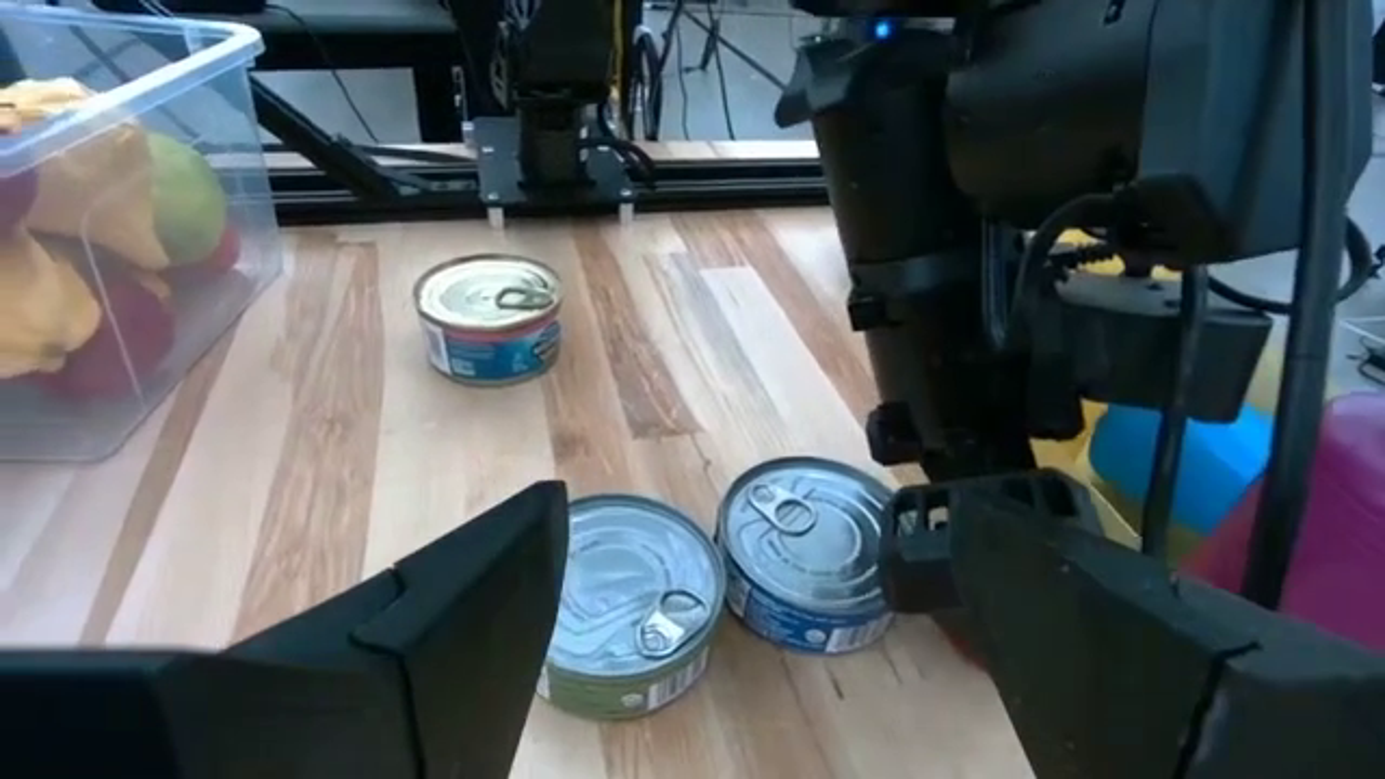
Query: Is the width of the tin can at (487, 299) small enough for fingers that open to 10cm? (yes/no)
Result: yes
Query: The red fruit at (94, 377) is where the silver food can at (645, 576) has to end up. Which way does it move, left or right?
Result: left
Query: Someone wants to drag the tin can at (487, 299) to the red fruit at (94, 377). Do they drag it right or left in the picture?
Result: left
